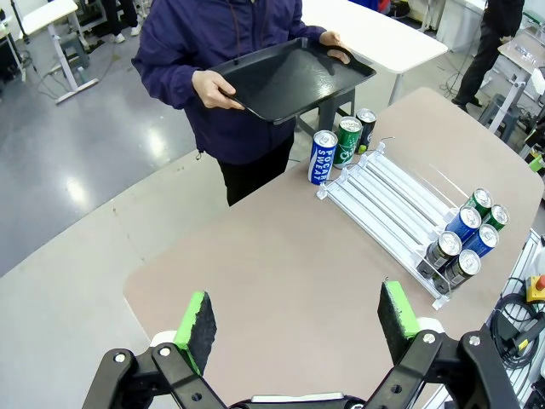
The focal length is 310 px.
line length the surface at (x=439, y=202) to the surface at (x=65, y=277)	182 cm
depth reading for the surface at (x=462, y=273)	49 cm
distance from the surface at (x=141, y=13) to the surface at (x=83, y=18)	97 cm
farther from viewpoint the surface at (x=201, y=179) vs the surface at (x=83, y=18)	The surface at (x=83, y=18)
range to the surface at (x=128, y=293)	58 cm
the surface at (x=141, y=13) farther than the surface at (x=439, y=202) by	258 cm
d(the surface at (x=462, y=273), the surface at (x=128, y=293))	66 cm
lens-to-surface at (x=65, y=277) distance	146 cm
